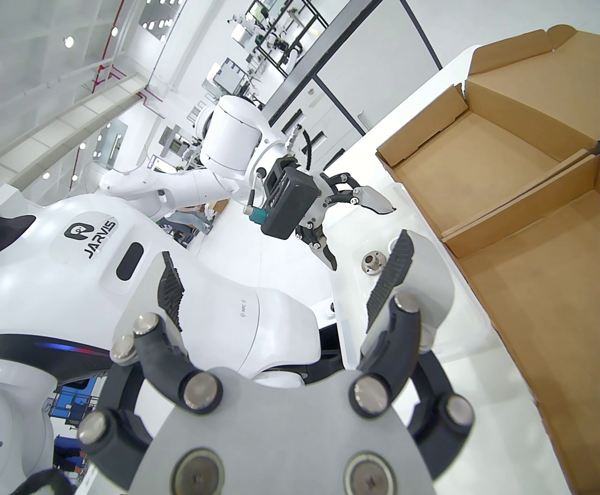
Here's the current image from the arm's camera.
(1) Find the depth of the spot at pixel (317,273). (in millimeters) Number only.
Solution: 1645
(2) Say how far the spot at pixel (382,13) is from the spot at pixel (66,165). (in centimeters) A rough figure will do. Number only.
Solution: 674
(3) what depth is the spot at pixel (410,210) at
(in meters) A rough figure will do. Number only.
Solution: 0.48
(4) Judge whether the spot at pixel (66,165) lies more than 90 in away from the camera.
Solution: Yes
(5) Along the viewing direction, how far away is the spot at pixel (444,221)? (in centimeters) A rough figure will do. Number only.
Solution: 42
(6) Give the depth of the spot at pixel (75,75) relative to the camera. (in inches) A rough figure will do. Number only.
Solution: 172
